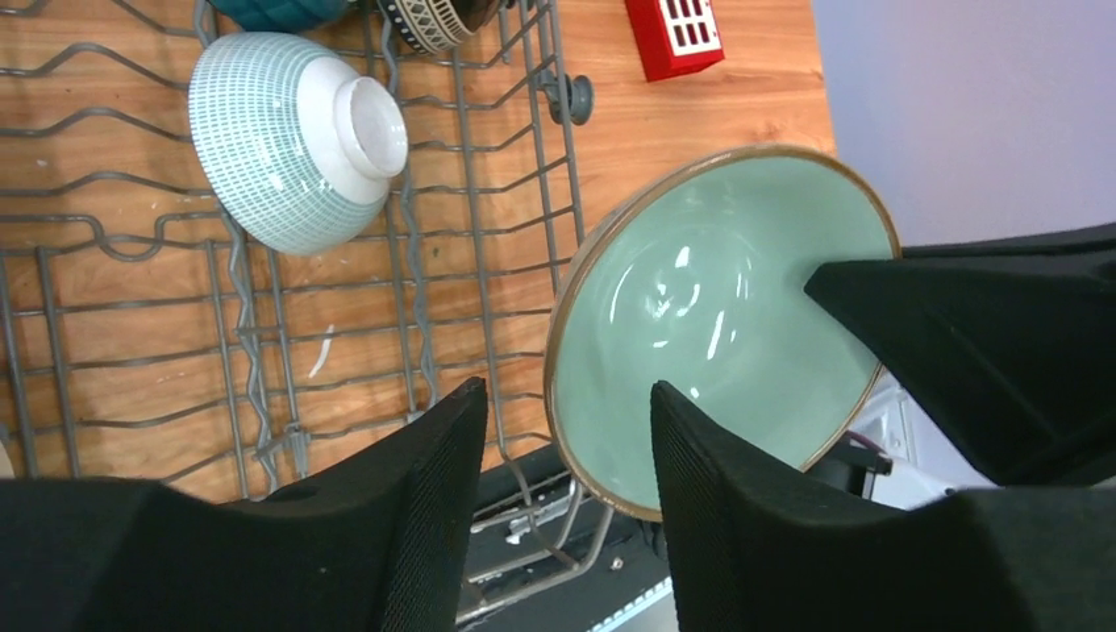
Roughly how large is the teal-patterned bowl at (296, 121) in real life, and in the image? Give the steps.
True size ≈ 9.2 cm
Edge pixels: (234, 218), (339, 58)
Apparent size = sqrt((339 - 234)^2 + (218 - 58)^2) = 191 px
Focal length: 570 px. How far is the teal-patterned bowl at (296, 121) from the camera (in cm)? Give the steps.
Distance = focal length * true size / apparent size = 570 * 9.2 / 191 = 27.5 cm
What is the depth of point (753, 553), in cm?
6.4
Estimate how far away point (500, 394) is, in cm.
40.1
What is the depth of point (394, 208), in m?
0.367
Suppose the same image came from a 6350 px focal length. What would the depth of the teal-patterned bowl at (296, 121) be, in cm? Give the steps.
Distance = focal length * true size / apparent size = 6350 * 9.2 / 191 = 305.9 cm
